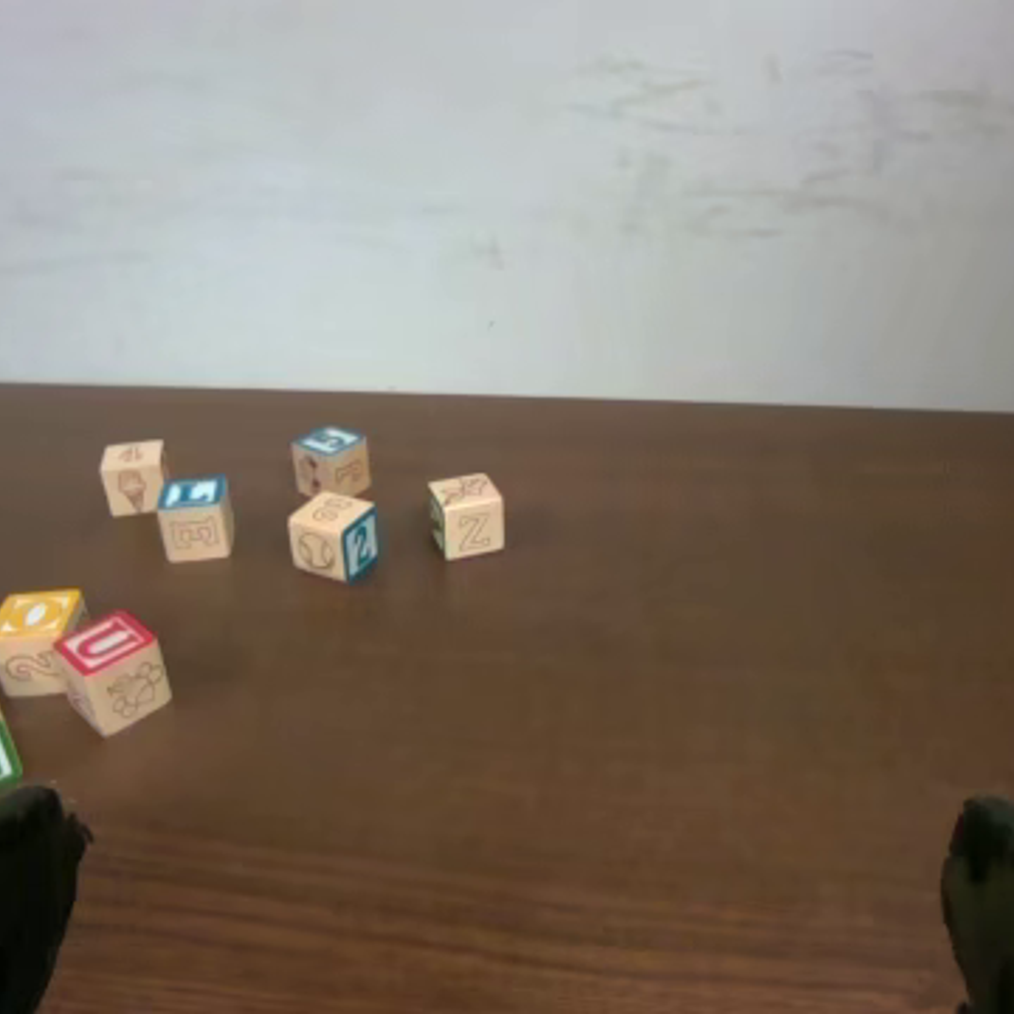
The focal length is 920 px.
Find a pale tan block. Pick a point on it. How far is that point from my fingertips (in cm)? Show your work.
Where the fingertips would meet: pixel (502, 839), depth ≈ 9.5 cm
Pale tan block: pixel (133, 463), depth ≈ 48.7 cm
Ahead = object depth - fingertip depth = 48.7 - 9.5 = 39.2 cm
Right of the fingertips ≈ -19.8 cm
Down from the fingertips ≈ -5.6 cm
Total distance = √(ahead² + right² + down²) = √(39.2² + (-19.8)² + (-5.6)²) = 44.3 cm
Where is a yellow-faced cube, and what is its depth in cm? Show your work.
Location: (466, 497)
Edge pixels: (461, 477), (473, 552)
Size in pixels = √((473 - 461)² + (552 - 477)²) = 76 px
Physical size ≈ 3.8 cm
Distance from the camera = focal length · physical size / size in pixels = 920 · 3.8 / 76 = 46.0 cm
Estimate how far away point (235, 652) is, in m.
0.39
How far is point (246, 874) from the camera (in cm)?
29.1
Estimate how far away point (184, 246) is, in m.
0.60
